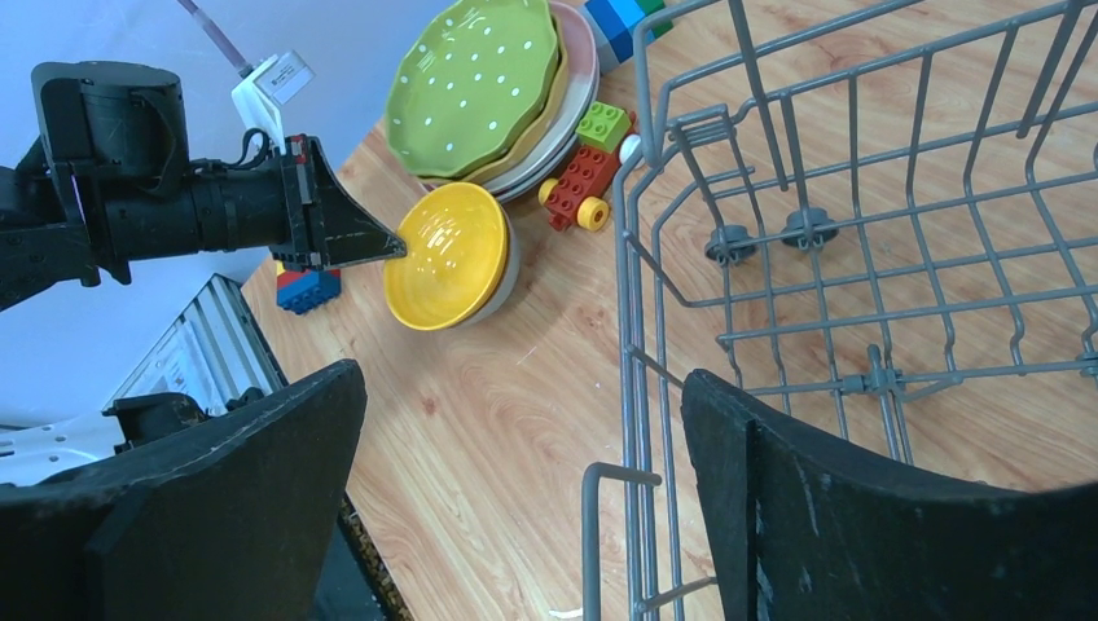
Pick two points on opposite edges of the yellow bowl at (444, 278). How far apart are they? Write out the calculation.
Actual size ≈ 12.7 cm
Edges: (422, 329), (473, 185)
Apparent size = √((473 - 422)² + (329 - 185)²) = 153 px
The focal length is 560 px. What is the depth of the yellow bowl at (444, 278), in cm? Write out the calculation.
Depth = focal length · actual size / apparent size = 560 · 12.7 / 153 = 46.5 cm
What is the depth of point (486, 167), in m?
0.474
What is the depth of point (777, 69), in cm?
45.1
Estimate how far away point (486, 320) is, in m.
0.504
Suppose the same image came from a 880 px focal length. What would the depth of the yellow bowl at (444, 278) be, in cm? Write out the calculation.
Depth = focal length · actual size / apparent size = 880 · 12.7 / 153 = 73.0 cm
